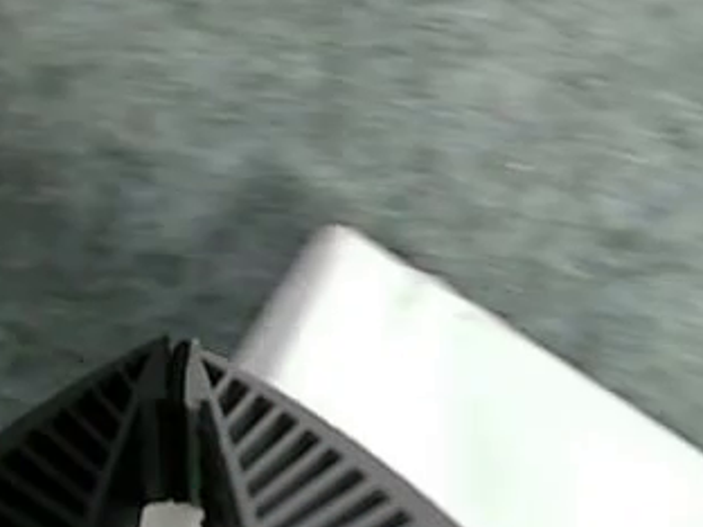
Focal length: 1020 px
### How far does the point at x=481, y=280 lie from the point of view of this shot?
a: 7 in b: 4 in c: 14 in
a: 7 in

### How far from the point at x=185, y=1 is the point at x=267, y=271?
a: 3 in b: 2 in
b: 2 in

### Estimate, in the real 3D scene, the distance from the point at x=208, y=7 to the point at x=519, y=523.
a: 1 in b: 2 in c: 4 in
c: 4 in

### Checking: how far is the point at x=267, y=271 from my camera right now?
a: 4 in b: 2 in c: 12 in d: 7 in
d: 7 in

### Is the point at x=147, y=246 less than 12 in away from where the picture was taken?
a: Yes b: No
a: Yes

